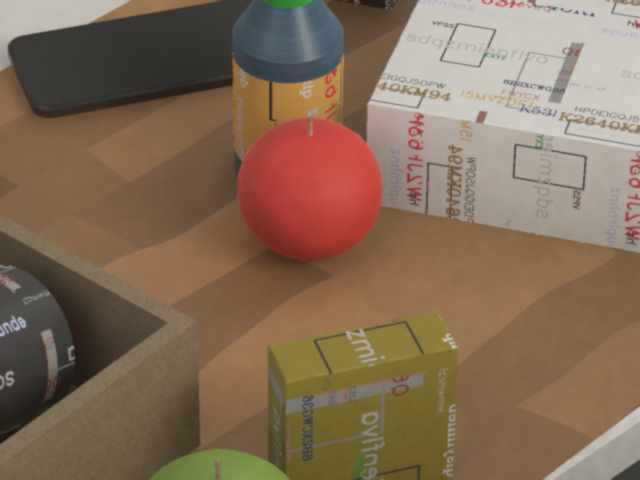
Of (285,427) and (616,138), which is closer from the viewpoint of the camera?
(285,427)

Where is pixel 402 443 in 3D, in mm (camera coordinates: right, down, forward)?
(37, 92, 1337)

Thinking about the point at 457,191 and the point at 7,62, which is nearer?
the point at 457,191

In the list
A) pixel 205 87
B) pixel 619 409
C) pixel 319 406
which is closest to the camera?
pixel 319 406

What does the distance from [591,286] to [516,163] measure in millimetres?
73

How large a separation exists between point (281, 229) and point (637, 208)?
181 mm

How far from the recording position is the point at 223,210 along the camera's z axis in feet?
5.007

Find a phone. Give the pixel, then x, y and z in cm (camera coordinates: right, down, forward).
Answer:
[127,59], at (-10.6, -9.9, 162.1)

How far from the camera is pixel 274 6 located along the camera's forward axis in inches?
58.32

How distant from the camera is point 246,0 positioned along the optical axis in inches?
65.70

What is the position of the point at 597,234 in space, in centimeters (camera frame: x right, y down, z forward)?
(14.1, -0.3, 150.0)

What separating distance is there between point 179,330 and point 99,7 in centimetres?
39.3

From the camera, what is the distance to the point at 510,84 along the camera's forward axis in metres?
1.505

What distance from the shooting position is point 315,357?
4.284 feet

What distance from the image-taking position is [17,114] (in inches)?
62.73

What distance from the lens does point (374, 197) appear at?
57.80 inches

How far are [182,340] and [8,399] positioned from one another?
8.3 cm

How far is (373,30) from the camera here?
5.447 feet
